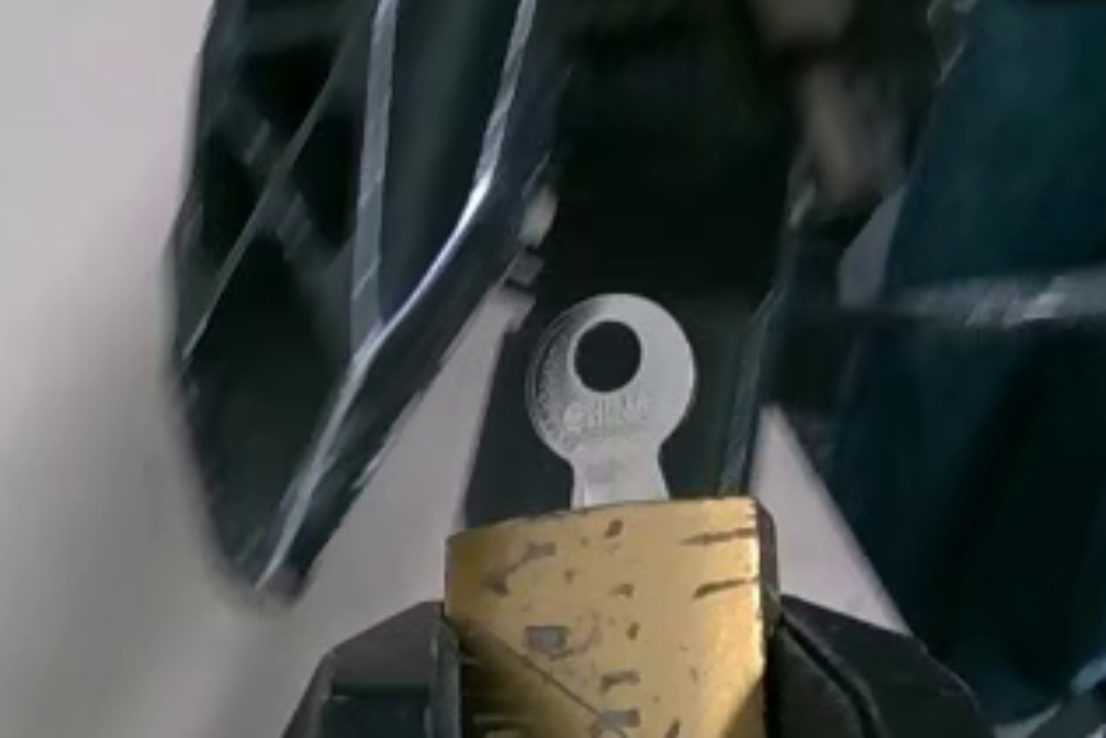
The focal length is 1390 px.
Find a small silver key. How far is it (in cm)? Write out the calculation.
Location: (614, 431)
Opposite edges: (530, 400), (691, 400)
Size in pixels = 691 - 530 = 161 px
Actual size ≈ 1.2 cm
Distance from the camera = focal length × actual size / size in pixels = 1390 × 1.2 / 161 = 10.4 cm
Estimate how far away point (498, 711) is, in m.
0.091
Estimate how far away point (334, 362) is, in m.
0.092
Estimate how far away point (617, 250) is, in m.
0.130
